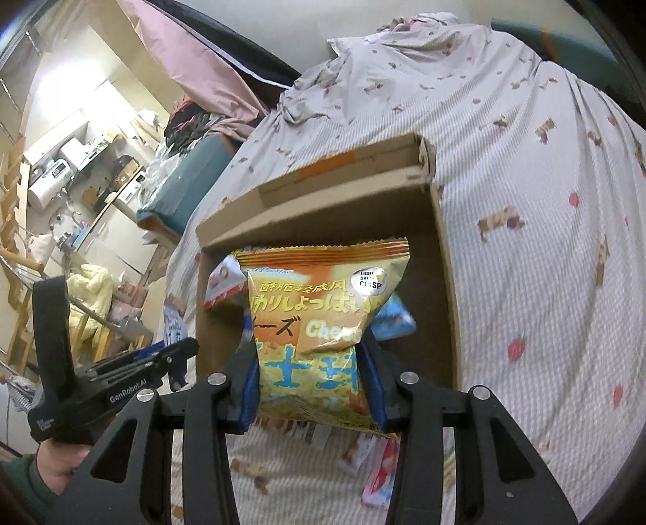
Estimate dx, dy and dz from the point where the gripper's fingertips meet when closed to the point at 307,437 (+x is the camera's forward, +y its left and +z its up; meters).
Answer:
(0.096, 0.008, -0.147)

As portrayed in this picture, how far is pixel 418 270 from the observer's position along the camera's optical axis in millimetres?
256

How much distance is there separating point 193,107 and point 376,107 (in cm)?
74.7

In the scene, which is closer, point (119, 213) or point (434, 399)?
point (434, 399)

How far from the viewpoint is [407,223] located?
0.775 feet

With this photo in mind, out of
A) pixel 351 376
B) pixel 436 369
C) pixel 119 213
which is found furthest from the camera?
pixel 119 213

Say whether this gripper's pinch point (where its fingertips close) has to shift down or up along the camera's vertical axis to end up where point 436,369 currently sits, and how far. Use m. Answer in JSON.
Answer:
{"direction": "down", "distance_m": 0.064}

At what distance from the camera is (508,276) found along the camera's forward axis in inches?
8.46

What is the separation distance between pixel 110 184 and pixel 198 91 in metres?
2.35

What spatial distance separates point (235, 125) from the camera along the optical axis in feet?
2.67

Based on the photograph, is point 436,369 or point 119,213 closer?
point 436,369

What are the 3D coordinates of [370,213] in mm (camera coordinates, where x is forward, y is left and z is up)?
(222, -53, 50)

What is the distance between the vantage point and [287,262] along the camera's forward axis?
113 millimetres

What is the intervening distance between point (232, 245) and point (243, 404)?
243mm

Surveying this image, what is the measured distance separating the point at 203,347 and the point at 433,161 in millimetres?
314

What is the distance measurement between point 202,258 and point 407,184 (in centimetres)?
25.4

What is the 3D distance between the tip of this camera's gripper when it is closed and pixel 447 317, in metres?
0.17

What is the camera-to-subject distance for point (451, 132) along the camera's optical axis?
375mm

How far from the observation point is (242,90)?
89.5 centimetres

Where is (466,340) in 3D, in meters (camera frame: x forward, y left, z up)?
(0.215, -0.159, -0.075)

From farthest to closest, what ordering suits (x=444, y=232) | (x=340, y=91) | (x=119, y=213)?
(x=119, y=213) > (x=340, y=91) > (x=444, y=232)

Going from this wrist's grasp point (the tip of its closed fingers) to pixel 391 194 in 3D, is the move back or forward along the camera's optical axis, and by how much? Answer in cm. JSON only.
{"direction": "forward", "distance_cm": 6.1}

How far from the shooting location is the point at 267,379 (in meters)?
0.09

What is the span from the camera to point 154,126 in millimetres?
2166

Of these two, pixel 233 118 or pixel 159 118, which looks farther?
pixel 159 118

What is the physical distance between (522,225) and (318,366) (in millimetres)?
307

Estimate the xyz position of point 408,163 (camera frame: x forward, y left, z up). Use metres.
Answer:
(0.318, -0.137, 0.151)
